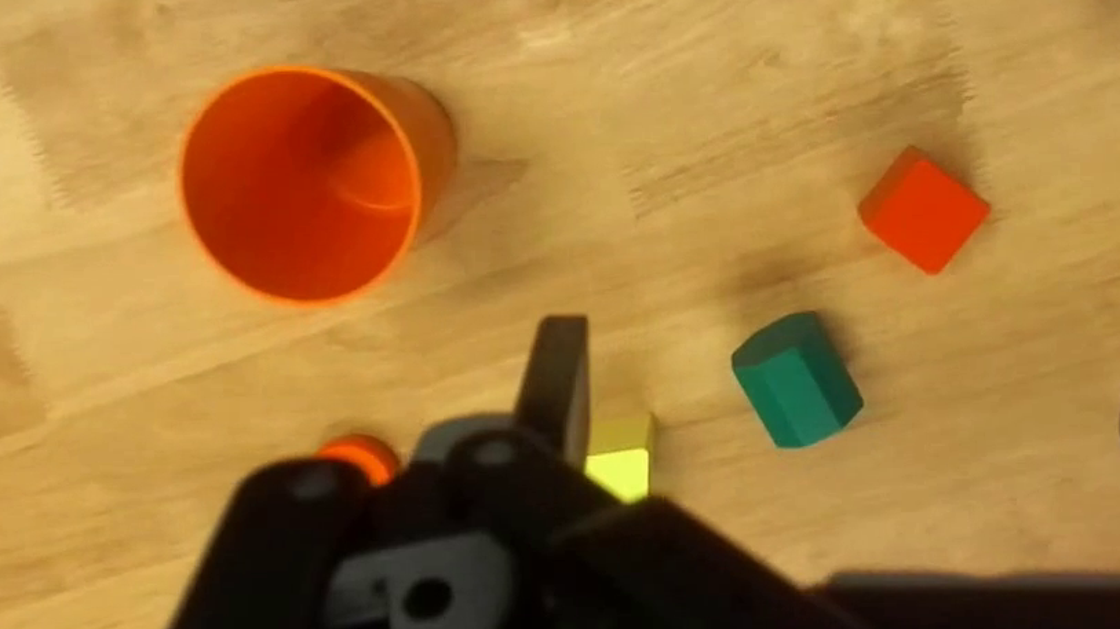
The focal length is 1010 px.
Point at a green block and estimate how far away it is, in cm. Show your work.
Position in the image: (801, 381)
Opposite edges: (768, 325), (824, 439)
Span in pixels = √((824 - 768)² + (439 - 325)²) = 127 px
Real span ≈ 4.7 cm
Distance from the camera = focal length · real span / span in pixels = 1010 · 4.7 / 127 = 37.4 cm
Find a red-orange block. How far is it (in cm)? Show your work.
Position in the image: (926, 209)
Opposite edges: (892, 250), (953, 173)
Span in pixels = √((953 - 892)² + (250 - 173)²) = 98 px
Real span ≈ 3.4 cm
Distance from the camera = focal length · real span / span in pixels = 1010 · 3.4 / 98 = 35.0 cm
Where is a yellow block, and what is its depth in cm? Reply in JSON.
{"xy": [619, 454], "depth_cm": 38.2}
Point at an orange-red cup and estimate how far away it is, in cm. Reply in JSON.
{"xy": [429, 135], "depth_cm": 34.1}
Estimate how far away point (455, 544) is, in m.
0.111
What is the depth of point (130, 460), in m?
0.433
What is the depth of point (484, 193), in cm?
39.6
